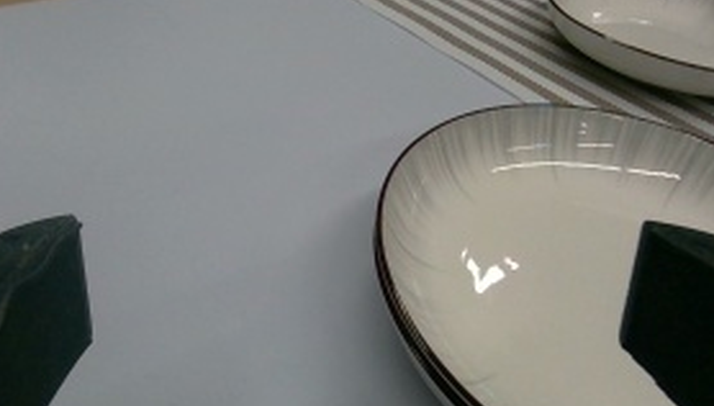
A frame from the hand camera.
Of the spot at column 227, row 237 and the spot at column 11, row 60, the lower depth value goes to the spot at column 227, row 237.
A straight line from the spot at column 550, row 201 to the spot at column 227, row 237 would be 14.2 cm long.
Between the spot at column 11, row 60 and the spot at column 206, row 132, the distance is 13.9 cm.
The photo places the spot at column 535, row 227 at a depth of 24.7 cm.
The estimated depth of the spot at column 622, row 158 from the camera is 26.3 cm.
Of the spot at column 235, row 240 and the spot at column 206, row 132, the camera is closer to the spot at column 235, row 240.
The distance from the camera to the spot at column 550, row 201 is 25.5 cm.
